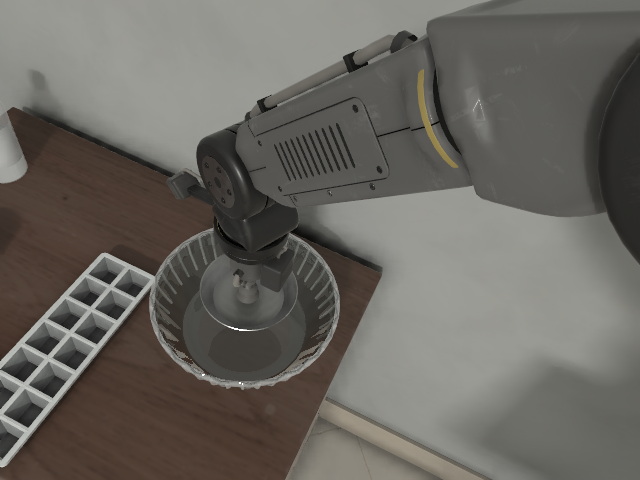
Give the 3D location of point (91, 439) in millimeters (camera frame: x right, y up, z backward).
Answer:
(-235, -205, -561)

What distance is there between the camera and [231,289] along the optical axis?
597 millimetres

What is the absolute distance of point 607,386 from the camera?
29.29 inches

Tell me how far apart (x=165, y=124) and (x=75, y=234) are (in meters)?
0.190

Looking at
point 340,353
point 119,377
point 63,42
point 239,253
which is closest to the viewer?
point 239,253

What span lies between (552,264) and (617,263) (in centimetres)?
6.7

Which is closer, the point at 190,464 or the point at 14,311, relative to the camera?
the point at 190,464

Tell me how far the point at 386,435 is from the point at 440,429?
142 mm

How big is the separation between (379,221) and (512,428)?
47.9 cm

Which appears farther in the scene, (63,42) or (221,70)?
(63,42)

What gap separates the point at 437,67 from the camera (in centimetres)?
21.8

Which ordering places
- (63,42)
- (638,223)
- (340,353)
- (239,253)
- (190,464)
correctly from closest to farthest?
(638,223) < (239,253) < (190,464) < (340,353) < (63,42)

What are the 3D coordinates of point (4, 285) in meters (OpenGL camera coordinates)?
(-0.378, -0.054, -0.652)

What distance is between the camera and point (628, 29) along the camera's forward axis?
159 mm

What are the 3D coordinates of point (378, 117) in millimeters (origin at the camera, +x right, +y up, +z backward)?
(28, 59, -262)

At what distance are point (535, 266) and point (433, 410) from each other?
0.453 m

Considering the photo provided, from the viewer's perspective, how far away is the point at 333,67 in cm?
28.6

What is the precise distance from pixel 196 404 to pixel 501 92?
19.83 inches

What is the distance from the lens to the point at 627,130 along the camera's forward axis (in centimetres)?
15.5

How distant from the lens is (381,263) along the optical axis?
0.764 m

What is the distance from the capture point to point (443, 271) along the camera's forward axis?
721 millimetres

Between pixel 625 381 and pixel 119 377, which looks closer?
pixel 119 377

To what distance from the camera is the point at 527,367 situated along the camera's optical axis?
0.790 metres
